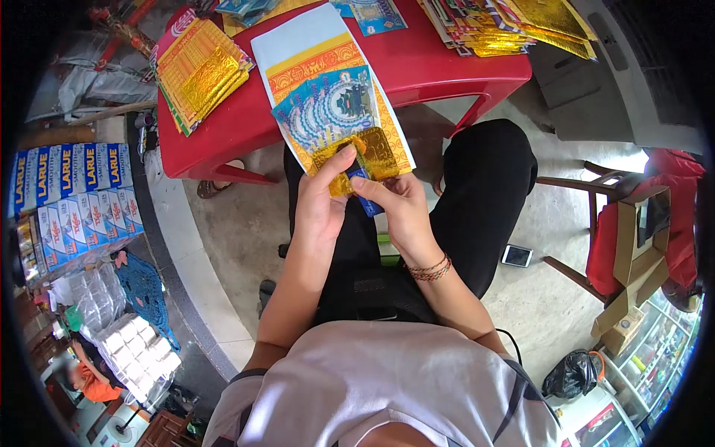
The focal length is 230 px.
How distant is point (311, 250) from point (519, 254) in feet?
2.868

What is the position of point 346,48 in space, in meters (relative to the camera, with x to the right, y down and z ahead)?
(-0.017, -0.230, 0.223)

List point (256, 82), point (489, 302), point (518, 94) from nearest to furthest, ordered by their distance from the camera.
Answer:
point (256, 82), point (518, 94), point (489, 302)

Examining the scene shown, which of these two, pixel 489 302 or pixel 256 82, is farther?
pixel 489 302

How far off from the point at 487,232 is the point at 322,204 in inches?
9.38

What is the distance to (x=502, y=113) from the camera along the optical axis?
2.054ft

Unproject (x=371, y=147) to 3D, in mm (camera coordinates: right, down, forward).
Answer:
(13, -96, 255)

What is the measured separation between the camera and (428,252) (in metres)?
0.268

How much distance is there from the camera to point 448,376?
0.577 feet

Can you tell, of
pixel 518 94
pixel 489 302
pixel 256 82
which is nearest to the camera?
pixel 256 82

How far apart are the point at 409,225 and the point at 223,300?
1047 mm

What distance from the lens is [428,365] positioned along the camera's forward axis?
0.190 metres

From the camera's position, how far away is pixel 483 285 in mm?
357

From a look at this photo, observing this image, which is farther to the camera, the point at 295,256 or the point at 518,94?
the point at 518,94

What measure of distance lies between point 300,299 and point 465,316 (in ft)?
0.782

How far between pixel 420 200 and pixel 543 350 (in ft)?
4.605

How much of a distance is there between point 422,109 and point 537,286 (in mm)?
935

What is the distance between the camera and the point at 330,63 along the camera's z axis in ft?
0.755

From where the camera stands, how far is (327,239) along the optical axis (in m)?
0.282

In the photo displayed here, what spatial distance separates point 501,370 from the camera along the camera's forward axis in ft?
0.547

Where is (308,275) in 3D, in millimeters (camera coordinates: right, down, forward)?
(-67, 59, 289)

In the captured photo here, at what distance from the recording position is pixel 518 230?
30.24 inches
